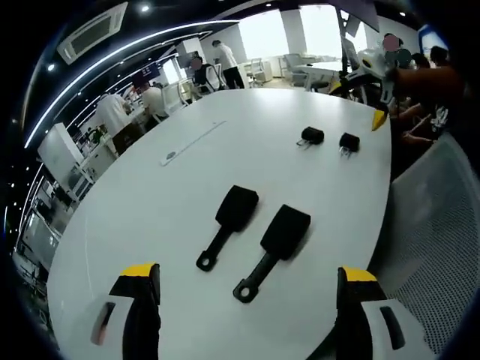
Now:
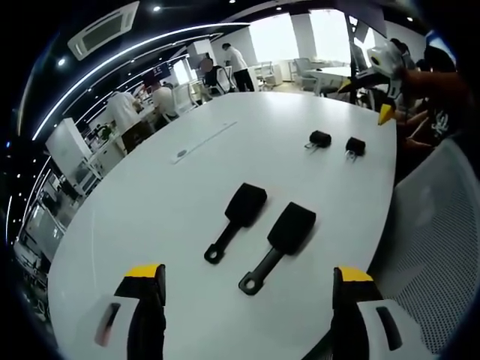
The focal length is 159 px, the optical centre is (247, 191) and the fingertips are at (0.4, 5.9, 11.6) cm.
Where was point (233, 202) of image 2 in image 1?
[224, 206]
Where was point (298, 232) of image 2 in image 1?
[293, 236]
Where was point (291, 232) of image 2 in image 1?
[285, 236]
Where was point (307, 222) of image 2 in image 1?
[301, 225]
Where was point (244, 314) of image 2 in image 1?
[239, 321]
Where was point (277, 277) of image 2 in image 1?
[273, 283]
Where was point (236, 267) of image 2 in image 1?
[230, 274]
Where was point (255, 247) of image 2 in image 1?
[248, 252]
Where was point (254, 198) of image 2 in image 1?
[245, 201]
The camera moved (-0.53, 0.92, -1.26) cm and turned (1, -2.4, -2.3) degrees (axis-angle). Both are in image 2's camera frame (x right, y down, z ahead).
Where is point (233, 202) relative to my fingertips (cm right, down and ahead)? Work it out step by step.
In image 1: (224, 206)
Lens distortion: small
With the camera's turn undone = (224, 206) rotated by (-1, 2.4, 2.3) degrees = (230, 208)
Shift in y = 208 - 202 = 6 px, too small to triangulate
Depth ≈ 28.3 cm
Right of the camera ≈ -2.4 cm
Down from the camera ≈ 2.1 cm
Offset = (right, down, depth) - fingertips = (-2.4, 2.1, 28.3) - (0.4, 5.9, 11.6) = (-2.8, -3.8, 16.7) cm
Would closing now pinch that exact spot? no
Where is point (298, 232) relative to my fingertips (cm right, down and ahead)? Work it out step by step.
In image 1: (293, 236)
Lens distortion: small
With the camera's turn undone = (293, 236) rotated by (-1, 2.4, 2.3) degrees = (299, 242)
Shift in y = 242 - 232 = 10 px
Pixels from centre = 242 - 191 = 51 px
Depth = (focal length × move down - pixels from centre × move ahead) / shift = (159 × 0.92 - 51 × (-1.26)) / 10 = (146.28 - (-64.26)) / 10 = 210.54 / 10 = 21.1 cm
Right of the camera ≈ 7.3 cm
Down from the camera ≈ 5.8 cm
Offset = (right, down, depth) - fingertips = (7.3, 5.8, 21.1) - (0.4, 5.9, 11.6) = (6.9, -0.1, 9.5) cm
Would closing now pinch that exact spot? no
